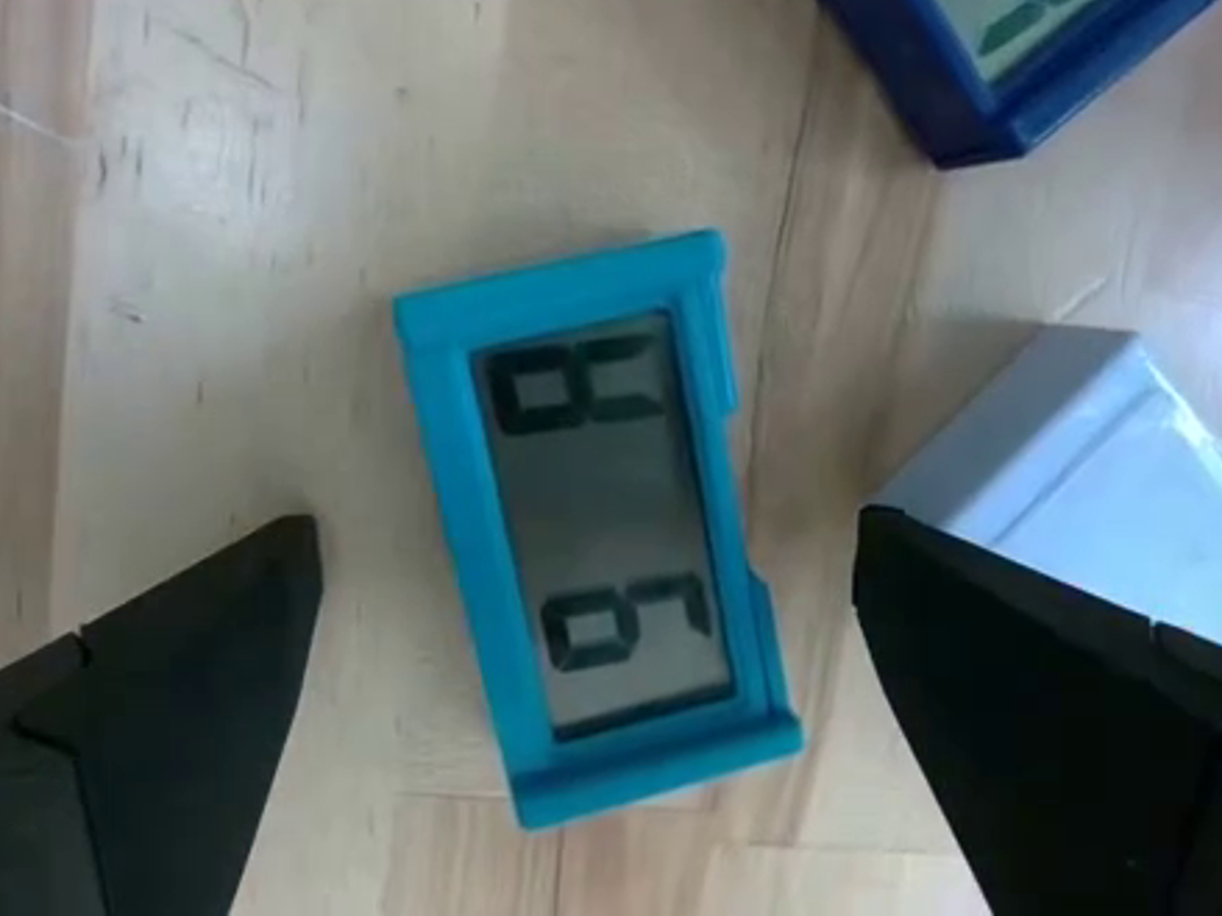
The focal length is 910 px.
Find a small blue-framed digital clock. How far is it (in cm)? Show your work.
Location: (566, 354)
Endpoints: (554, 262), (669, 789)
Size in the image = √((669 - 554)² + (789 - 262)²) = 539 px
Real size ≈ 6.2 cm
Depth = focal length · real size / size in the image = 910 · 6.2 / 539 = 10.5 cm
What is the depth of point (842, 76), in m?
0.108
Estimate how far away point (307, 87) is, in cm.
10.1
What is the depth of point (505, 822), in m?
0.120
